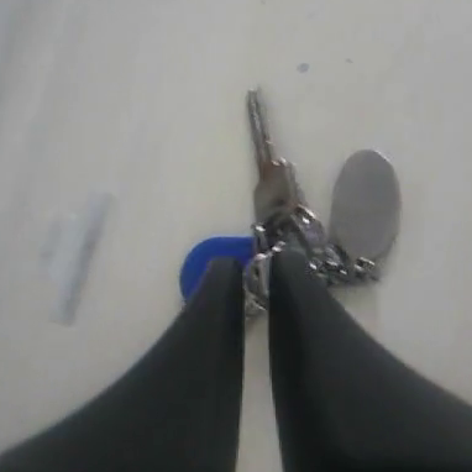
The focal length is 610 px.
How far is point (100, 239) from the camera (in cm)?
25.8
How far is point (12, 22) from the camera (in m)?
0.32
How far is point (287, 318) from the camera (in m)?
0.09
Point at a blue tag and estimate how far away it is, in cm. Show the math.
Pixel: (236, 247)
Edges: (179, 279), (251, 238)
Span in pixels = √((251 − 179)² + (279 − 238)²) = 83 px
Physical span ≈ 3.3 cm
Distance from the camera = focal length × physical span ÷ span in pixels = 610 × 3.3 ÷ 83 = 24.3 cm
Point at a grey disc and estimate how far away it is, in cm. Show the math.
Pixel: (365, 204)
Edges: (360, 257), (372, 150)
Span in pixels = √((372 − 360)² + (257 − 150)²) = 108 px
Physical span ≈ 3.9 cm
Distance from the camera = focal length × physical span ÷ span in pixels = 610 × 3.9 ÷ 108 = 22.0 cm
